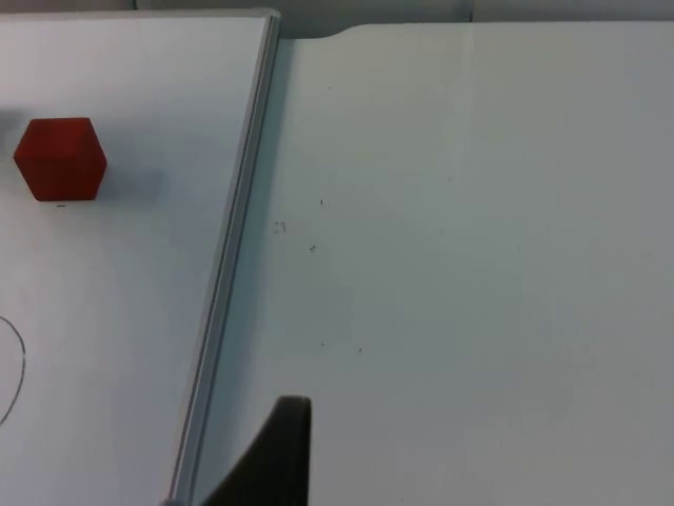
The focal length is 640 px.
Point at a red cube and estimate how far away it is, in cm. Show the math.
Location: (60, 158)
Opposite edges: (58, 118), (62, 200)
Apparent size = sqrt((62 - 58)^2 + (200 - 118)^2) = 82 px
Physical size ≈ 6.7 cm
Distance = focal length * physical size / apparent size = 640 * 6.7 / 82 = 52.3 cm
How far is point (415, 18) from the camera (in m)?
0.758
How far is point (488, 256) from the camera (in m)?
0.503
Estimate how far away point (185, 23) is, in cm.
72.7
